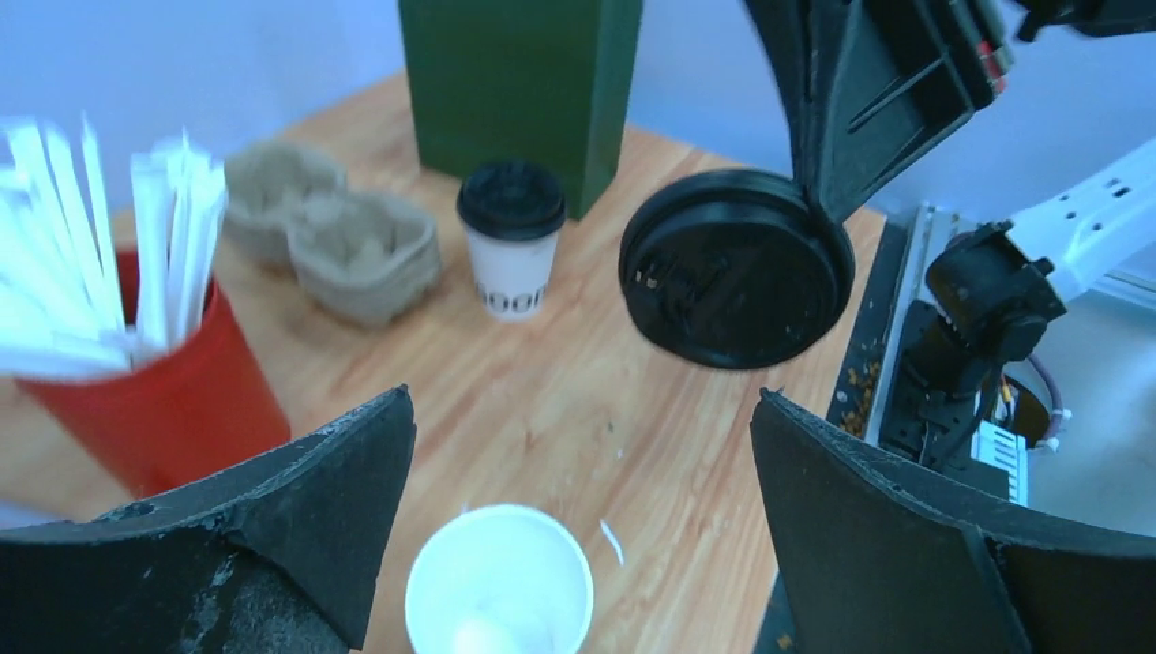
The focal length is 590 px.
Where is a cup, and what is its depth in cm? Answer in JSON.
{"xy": [499, 589], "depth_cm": 32.5}
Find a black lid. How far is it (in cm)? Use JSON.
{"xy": [511, 200], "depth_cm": 47.3}
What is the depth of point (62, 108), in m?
0.53
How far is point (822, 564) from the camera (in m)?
0.11
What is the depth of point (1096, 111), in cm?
62.1
